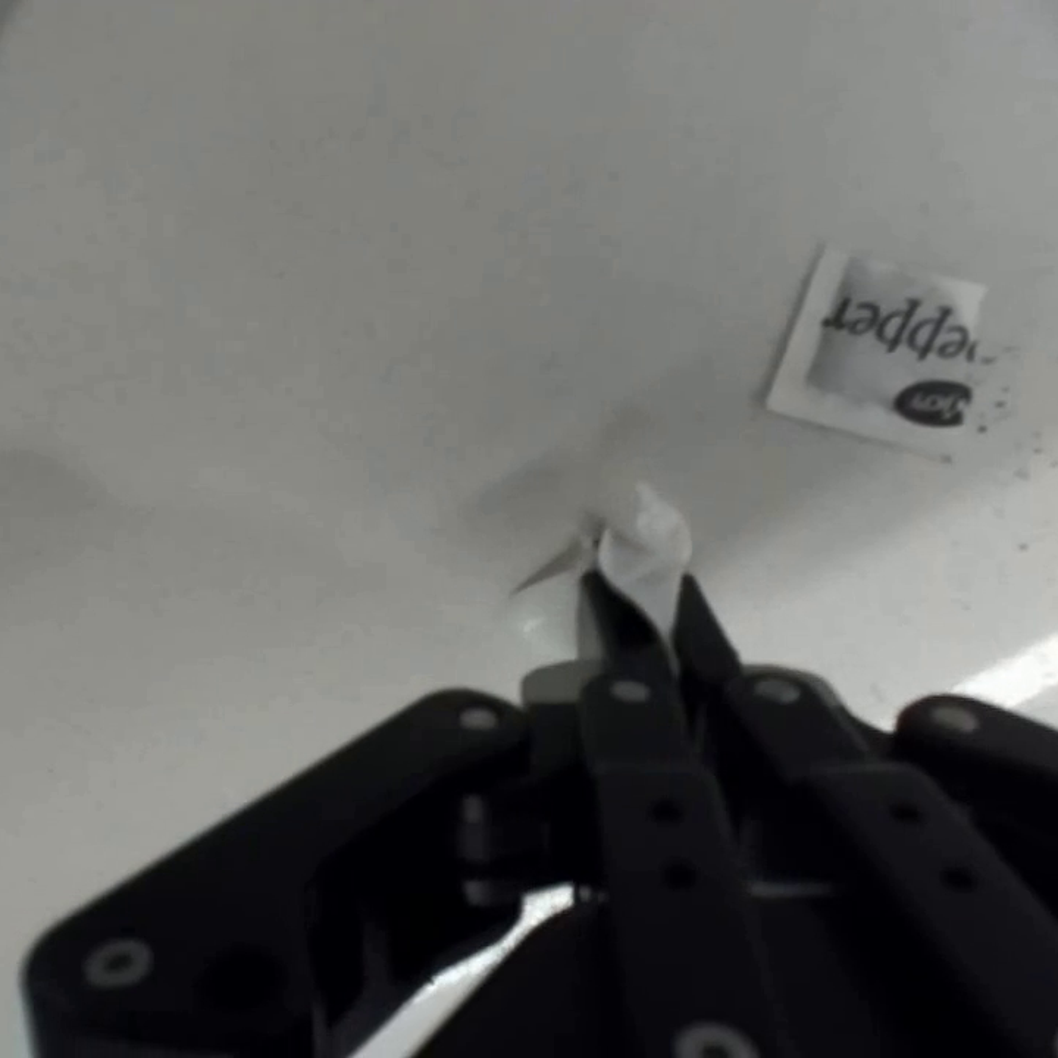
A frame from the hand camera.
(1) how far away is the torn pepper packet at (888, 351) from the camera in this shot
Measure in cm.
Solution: 16.3cm.
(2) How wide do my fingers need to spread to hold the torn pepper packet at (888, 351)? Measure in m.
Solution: 0.030m.
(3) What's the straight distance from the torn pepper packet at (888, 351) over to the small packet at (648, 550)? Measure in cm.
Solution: 4.7cm.
